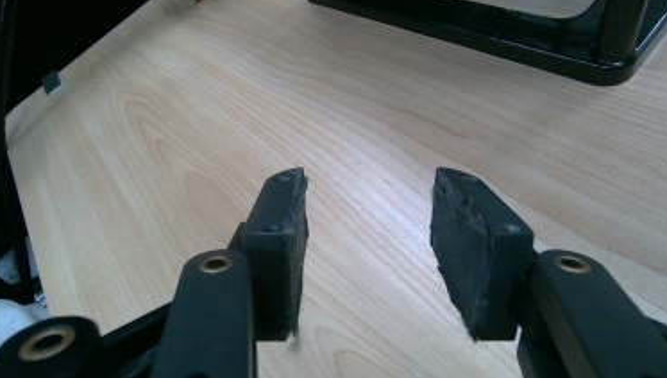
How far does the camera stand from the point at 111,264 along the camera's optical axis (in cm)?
26.5

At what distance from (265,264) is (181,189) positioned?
228 millimetres

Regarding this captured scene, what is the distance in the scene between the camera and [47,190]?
1.127 feet

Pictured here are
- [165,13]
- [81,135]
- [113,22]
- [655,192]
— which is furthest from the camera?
[113,22]

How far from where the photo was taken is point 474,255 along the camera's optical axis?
0.081 m

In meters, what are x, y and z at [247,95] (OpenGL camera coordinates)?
(-0.068, 0.074, -0.309)

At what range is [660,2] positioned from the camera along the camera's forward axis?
0.201 metres

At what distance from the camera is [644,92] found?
19.2 cm

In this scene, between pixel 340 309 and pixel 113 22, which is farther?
pixel 113 22

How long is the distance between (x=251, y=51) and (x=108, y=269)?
0.683 ft

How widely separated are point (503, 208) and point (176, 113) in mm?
311

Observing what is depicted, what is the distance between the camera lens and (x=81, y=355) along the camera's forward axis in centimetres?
5.2

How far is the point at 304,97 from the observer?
0.283 m

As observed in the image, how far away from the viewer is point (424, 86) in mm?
247

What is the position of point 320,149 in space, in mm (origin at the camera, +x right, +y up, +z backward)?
(-8, 25, -251)

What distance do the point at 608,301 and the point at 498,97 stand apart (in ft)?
0.603

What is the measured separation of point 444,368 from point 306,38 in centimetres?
26.6

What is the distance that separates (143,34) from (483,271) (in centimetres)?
48.2

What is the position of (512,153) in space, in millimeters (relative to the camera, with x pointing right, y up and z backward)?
(93, 19, -201)

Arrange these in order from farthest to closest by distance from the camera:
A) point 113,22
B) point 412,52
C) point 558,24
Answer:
point 113,22, point 412,52, point 558,24

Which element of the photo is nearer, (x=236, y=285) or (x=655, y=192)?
(x=236, y=285)

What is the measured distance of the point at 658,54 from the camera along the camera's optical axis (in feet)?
0.654
